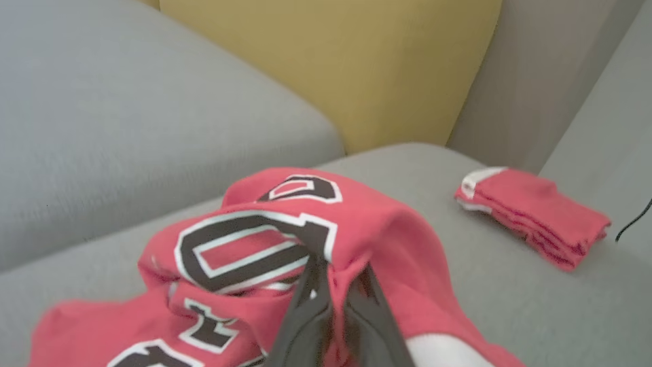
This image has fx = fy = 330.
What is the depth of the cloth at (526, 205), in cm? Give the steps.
Actual size ~ 15.4 cm
Endpoints: (472, 171), (590, 246)
Size in pixels = sqrt((590 - 472)**2 + (246 - 171)**2) = 140 px
Depth = focal length * actual size / size in pixels = 330 * 15.4 / 140 = 36.3 cm
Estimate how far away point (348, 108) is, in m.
0.669
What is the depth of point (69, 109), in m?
0.461
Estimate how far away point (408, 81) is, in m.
0.604
